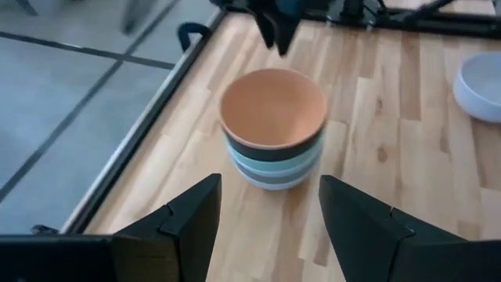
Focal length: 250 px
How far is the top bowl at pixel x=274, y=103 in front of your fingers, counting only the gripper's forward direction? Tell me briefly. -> Estimated 11.0in.
